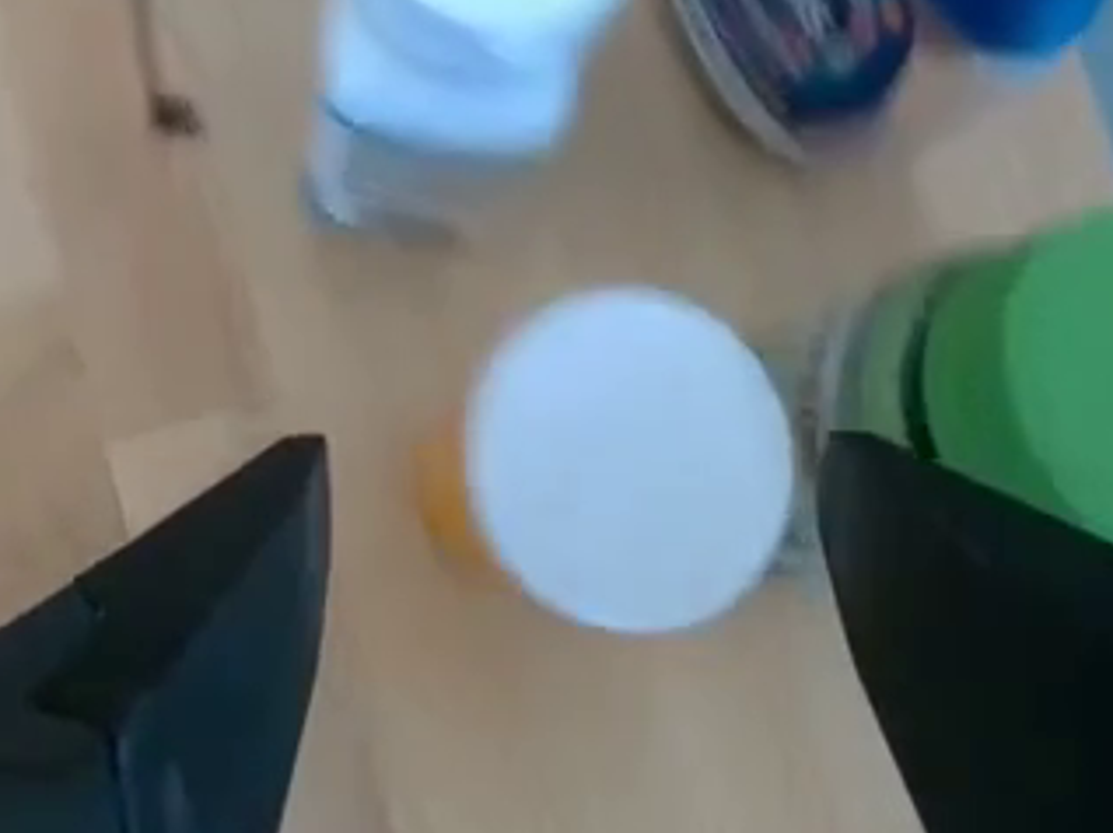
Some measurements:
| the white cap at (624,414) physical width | 4.4 cm. |
